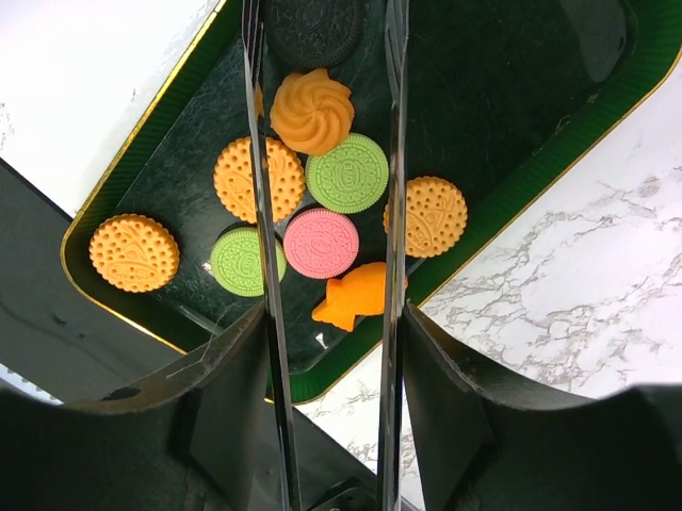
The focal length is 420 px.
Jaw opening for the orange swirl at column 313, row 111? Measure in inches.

~1.6 in

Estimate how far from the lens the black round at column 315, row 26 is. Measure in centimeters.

~19.0 cm

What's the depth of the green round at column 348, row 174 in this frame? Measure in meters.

~0.225 m

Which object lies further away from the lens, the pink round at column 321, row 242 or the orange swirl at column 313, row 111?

the pink round

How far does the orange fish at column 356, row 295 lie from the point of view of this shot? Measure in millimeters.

~252 mm

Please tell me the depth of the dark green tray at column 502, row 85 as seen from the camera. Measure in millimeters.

~220 mm

